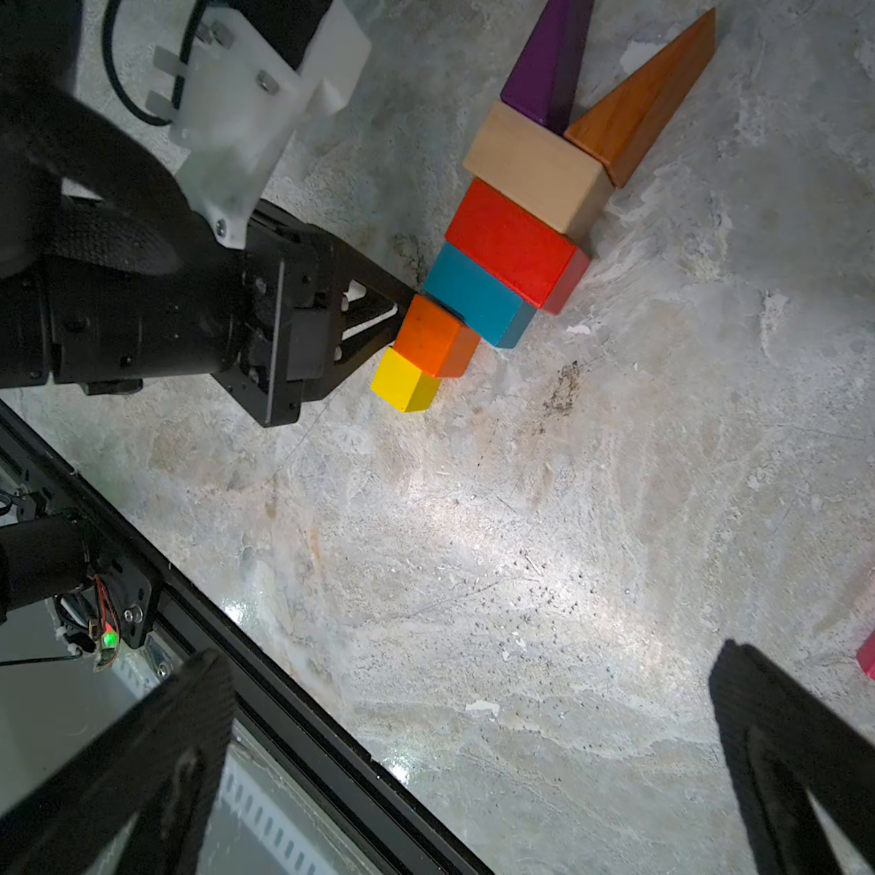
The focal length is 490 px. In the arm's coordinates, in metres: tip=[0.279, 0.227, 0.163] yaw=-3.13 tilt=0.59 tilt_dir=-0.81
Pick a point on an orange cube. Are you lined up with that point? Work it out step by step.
Orange cube: pixel (435, 337)
Where the gripper would land: (601, 531)
Error right in the image ≈ -0.076 m
Error up in the image ≈ 0.087 m
Image right, in the arm's axes = (cos(yaw), sin(yaw)) = (cos(-3.13), sin(-3.13)) = (-1.000, -0.012)
Image up, in the arm's axes = (-sin(yaw), cos(yaw)) = (0.012, -1.000)
Move = error right × image right + error up × image up = -0.076 × (-1.000, -0.012) + 0.087 × (0.012, -1.000) = (0.077, -0.086) m
Goal = tip + move = (0.279, 0.227) + (0.077, -0.086) = (0.356, 0.141) m
Length of the move = √(0.077² + (-0.086)²) = 0.115 m
Lined up (within 0.02 m)? 0.115 ≥ 0.02, so no
